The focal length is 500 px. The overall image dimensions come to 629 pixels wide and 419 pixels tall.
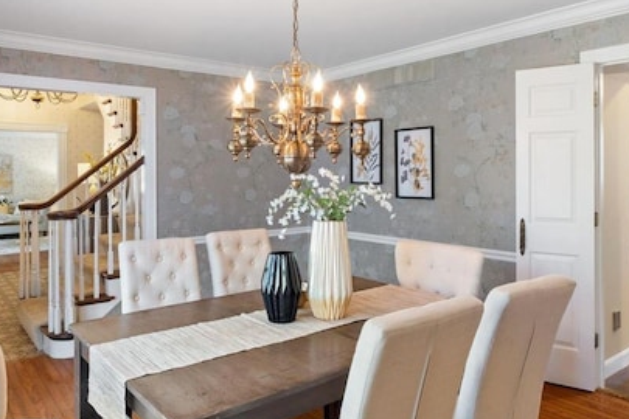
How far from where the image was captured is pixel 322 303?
2.12 meters

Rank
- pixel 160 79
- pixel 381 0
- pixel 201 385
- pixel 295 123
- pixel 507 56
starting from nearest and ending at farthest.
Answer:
pixel 201 385
pixel 295 123
pixel 381 0
pixel 507 56
pixel 160 79

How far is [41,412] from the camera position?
294 cm

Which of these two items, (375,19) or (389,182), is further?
(389,182)

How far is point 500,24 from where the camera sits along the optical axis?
3.37 m

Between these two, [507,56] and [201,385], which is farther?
[507,56]

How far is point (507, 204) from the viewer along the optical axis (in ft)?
11.6

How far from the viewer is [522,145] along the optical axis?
10.9 ft

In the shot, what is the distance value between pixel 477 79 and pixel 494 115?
1.01 feet

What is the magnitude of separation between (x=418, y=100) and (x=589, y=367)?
7.42 ft

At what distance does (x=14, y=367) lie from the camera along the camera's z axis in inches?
143

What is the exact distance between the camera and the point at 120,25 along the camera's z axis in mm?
3266

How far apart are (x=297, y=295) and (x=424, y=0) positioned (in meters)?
1.94

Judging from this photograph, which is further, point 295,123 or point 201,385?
point 295,123

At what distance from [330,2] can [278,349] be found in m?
2.08

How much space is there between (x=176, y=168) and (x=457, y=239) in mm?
2382

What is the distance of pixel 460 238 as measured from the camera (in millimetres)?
3861

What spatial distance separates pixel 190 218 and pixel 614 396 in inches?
131

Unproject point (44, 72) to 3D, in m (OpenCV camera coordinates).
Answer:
(-1.99, -1.01, 3.58)

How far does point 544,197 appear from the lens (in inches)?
128

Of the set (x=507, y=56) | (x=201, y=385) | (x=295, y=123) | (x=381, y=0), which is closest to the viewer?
(x=201, y=385)

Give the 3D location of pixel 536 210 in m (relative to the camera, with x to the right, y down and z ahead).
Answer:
(1.45, 0.00, 3.30)

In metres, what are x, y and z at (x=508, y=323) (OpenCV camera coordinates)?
(0.60, 0.35, 1.57)
